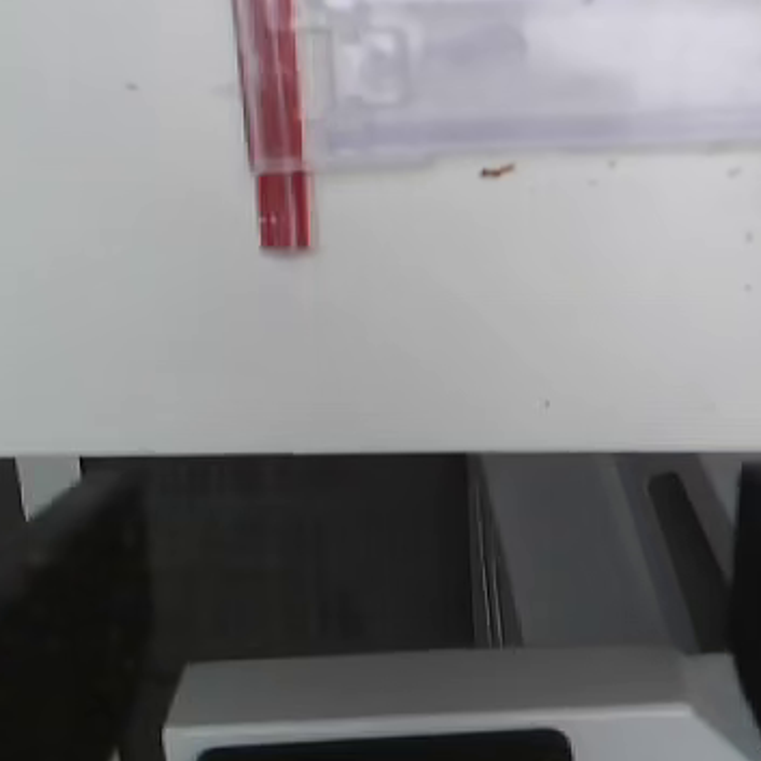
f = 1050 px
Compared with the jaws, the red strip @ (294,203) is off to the left.
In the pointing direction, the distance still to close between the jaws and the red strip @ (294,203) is 0.111 metres.
